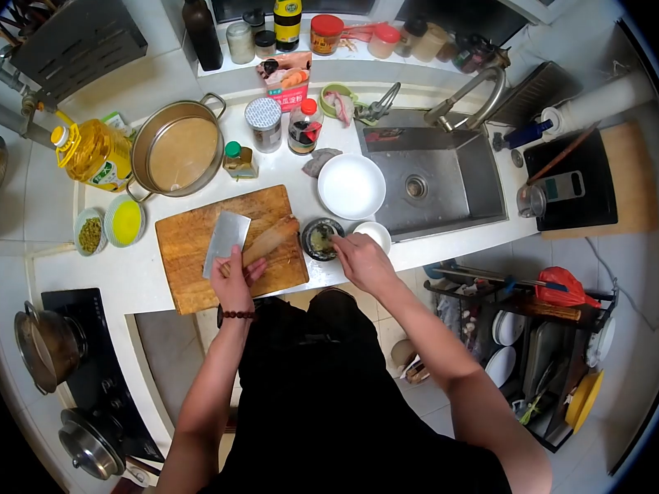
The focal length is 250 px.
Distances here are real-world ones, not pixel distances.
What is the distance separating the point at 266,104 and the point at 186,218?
366 mm

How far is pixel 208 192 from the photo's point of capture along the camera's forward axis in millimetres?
654

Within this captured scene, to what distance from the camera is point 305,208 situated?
0.688 m

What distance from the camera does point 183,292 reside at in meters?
0.609

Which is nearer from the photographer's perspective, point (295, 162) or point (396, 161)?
point (295, 162)

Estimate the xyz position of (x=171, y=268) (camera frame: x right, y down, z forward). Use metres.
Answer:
(-0.436, 0.061, 0.604)

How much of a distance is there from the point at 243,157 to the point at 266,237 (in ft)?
0.732

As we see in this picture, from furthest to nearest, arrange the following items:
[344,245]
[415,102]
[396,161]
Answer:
[396,161] → [415,102] → [344,245]

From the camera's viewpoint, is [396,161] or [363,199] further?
[396,161]

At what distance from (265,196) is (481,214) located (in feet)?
3.130

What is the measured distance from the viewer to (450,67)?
61.5 cm

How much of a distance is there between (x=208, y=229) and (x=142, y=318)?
0.481 metres

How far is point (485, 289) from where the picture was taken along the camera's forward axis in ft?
4.107

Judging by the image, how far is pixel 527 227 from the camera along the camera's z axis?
0.838m

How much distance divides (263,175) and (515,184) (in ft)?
3.237

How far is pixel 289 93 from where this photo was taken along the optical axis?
59.5 cm

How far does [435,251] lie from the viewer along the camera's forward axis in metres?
0.730

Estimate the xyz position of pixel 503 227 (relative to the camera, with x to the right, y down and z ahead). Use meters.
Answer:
(0.678, -0.070, 0.816)

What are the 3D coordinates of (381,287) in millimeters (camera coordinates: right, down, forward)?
(92, 70, 435)

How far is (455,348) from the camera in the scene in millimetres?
363

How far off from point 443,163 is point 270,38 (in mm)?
881

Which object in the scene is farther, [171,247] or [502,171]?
[502,171]

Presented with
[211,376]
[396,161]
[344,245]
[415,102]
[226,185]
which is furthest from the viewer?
[396,161]
